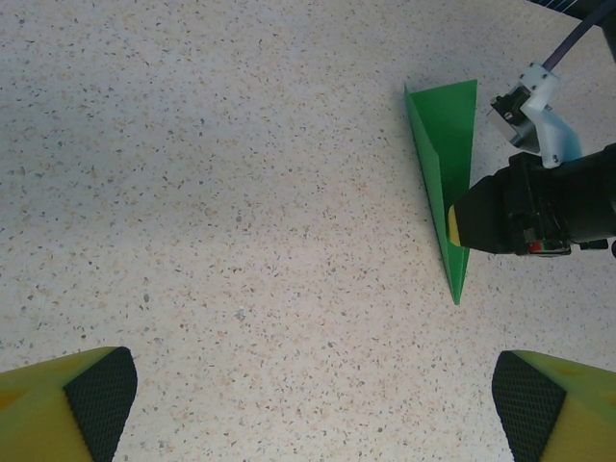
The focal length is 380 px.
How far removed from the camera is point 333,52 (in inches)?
14.53

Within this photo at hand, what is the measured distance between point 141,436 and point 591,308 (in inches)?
18.00

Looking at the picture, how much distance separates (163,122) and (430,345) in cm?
28.2

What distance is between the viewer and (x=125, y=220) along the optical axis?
25.4 centimetres

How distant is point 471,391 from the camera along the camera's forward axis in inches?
12.68

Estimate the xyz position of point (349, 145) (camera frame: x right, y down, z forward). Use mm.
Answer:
(39, -78, 345)

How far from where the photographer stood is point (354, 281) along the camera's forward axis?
0.308m

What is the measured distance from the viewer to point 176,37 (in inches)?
12.11

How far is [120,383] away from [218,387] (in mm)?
176

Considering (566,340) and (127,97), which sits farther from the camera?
(566,340)

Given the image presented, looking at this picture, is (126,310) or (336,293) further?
(336,293)

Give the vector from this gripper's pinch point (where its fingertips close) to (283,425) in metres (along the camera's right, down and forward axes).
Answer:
(-0.018, 0.100, 0.163)

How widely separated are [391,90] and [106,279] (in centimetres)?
31.4

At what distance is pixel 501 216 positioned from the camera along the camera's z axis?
0.905 ft

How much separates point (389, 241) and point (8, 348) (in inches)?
10.94

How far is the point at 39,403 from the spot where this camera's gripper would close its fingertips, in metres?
0.056

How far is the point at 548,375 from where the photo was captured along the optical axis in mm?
73

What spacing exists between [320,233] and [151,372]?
0.519ft

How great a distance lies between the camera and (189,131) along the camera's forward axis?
28.9 cm

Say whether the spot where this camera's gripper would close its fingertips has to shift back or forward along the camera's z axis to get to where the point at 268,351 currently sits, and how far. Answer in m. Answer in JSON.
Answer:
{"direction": "forward", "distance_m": 0.173}

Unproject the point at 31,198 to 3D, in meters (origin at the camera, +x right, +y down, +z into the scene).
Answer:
(-0.177, -0.020, 0.237)

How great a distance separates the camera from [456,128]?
0.372 m

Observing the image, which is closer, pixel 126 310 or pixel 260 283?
pixel 126 310

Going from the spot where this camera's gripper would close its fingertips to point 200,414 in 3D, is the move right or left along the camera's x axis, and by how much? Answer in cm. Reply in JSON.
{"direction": "left", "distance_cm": 7.0}

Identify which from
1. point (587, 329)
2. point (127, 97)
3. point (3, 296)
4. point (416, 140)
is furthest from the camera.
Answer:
point (587, 329)

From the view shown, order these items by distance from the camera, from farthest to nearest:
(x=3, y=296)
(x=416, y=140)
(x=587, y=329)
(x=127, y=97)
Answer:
(x=587, y=329)
(x=416, y=140)
(x=127, y=97)
(x=3, y=296)

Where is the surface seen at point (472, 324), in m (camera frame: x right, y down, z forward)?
(0.151, 0.087, 0.342)
